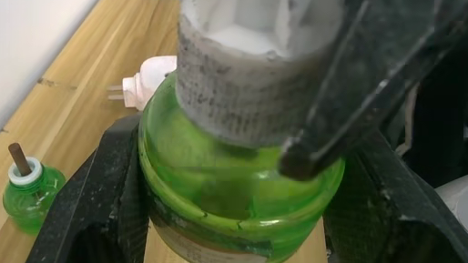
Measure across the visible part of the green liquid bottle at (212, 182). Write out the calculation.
True span ≈ 3.7 cm
Opposite edges: (138, 145), (310, 233)
Span in the image = √((310 - 138)² + (233 - 145)²) = 193 px
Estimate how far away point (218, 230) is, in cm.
6.1
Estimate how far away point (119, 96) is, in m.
0.353
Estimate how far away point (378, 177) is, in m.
0.063
